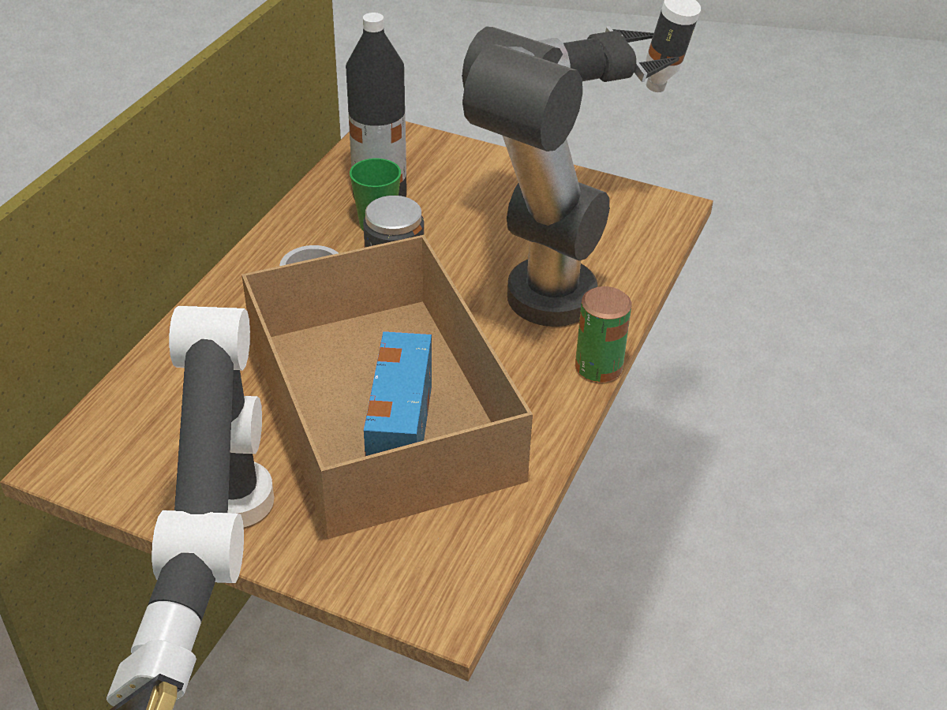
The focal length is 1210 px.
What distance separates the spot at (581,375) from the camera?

165 cm

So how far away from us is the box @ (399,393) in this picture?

149 cm

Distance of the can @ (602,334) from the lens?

159 cm

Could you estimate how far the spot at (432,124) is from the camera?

385 cm

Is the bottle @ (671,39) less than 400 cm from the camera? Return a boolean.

True

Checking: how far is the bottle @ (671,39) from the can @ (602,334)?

48 cm

